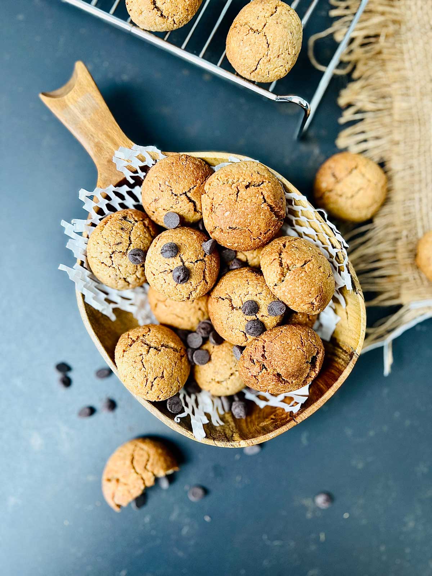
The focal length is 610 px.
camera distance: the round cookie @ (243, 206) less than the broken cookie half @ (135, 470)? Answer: yes
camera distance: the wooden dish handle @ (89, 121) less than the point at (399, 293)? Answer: yes
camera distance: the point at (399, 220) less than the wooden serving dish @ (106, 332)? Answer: no
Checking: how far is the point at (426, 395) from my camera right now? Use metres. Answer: 0.417 metres
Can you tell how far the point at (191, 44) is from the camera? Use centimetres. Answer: 39.9 centimetres
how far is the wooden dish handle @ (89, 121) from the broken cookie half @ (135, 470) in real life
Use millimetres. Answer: 218 millimetres
